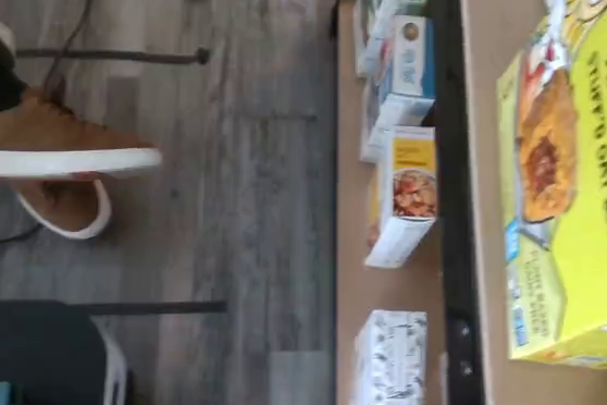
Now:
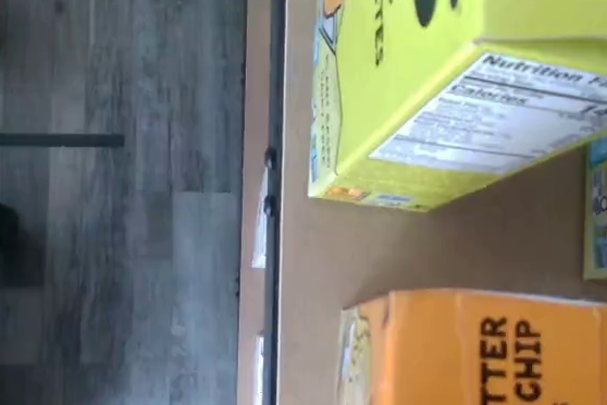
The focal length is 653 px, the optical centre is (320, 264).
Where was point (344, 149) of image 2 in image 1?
[571, 322]
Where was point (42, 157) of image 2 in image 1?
[154, 323]
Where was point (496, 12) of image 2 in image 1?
out of view
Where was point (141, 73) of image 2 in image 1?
[243, 247]
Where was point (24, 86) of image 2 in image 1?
[140, 261]
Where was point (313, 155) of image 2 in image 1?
[518, 325]
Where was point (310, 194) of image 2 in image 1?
[512, 357]
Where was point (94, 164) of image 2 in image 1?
[199, 329]
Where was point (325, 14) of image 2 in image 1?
[528, 221]
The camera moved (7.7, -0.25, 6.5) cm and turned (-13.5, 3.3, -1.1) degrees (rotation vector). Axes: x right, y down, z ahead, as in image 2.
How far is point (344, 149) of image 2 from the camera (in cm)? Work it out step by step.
Same point in image 1: (571, 322)
Lens distortion: small
Without the rotation = (571, 322) rotated by (13.5, -3.3, 1.1) degrees = (530, 172)
Parallax in x = 530 - 344 = 186 px
Pixels from centre = 530 - 320 = 210 px
Depth = (focal length * move right - pixels from centre * move ahead) / parallax = (653 * 7.7 - 210 * 6.5) / 186 = (5028.1 - 1365) / 186 = 3663.1 / 186 = 19.7 cm
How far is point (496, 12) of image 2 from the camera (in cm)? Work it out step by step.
Same point in image 1: out of view, so can't triangulate
Estimated depth ≈ 11.1 cm
